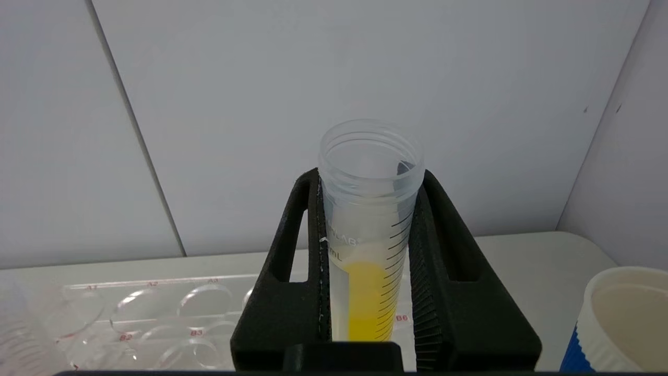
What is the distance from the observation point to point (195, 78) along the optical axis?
255 mm

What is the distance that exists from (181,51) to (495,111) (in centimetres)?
25.4

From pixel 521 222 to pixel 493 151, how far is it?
0.322 ft

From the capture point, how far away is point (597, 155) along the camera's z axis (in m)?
0.311

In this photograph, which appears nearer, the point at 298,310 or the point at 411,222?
the point at 298,310

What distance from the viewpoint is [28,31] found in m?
0.230

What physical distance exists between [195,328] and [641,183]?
361mm

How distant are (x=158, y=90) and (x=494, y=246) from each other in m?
0.324

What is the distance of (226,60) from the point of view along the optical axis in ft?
0.820

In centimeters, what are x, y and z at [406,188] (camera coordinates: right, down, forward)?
(2.1, -0.1, 10.4)

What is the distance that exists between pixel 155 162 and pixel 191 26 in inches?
4.57

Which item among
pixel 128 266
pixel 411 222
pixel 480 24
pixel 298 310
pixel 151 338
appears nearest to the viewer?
pixel 298 310

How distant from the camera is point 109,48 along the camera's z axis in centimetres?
24.0

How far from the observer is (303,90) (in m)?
0.266

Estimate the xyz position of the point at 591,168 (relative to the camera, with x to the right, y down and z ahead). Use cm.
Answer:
(24.1, -2.2, 31.9)

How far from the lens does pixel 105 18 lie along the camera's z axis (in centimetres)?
22.9

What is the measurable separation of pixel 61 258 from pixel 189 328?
0.200 metres

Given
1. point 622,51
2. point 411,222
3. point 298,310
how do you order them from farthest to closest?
point 622,51 → point 411,222 → point 298,310

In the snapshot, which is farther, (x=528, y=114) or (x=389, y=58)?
(x=528, y=114)

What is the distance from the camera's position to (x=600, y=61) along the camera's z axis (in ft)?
0.896

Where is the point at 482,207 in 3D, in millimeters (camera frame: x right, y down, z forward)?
(147, 15, 342)

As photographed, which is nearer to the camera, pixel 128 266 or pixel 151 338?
pixel 151 338

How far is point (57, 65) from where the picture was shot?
0.796ft
